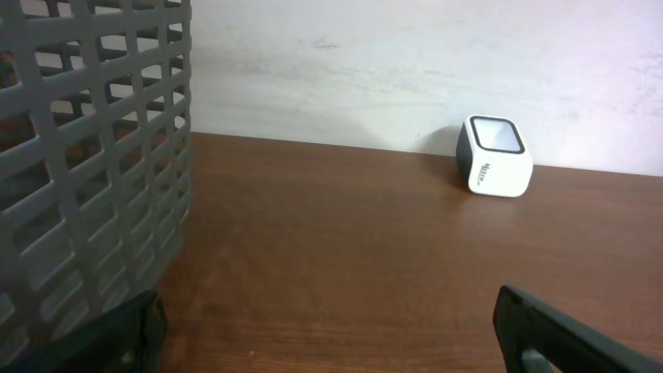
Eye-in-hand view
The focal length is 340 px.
Give me the depth of the spot at (623, 55).
53.7 centimeters

Where along the depth axis is the spot at (128, 200), counting from the camera?
23.2 centimeters

For this image, is the camera closer to the spot at (614, 65) or not, when compared with the spot at (400, 237)?
no

Of the spot at (266, 125) and the spot at (71, 254), which sits deeper in the scene?
the spot at (266, 125)

Is the spot at (591, 140) more than 40 centimeters from where the picture was taken?
yes

In three-dimensional space, how far apart are the spot at (591, 140) and the spot at (623, 55)?
14.5 centimeters

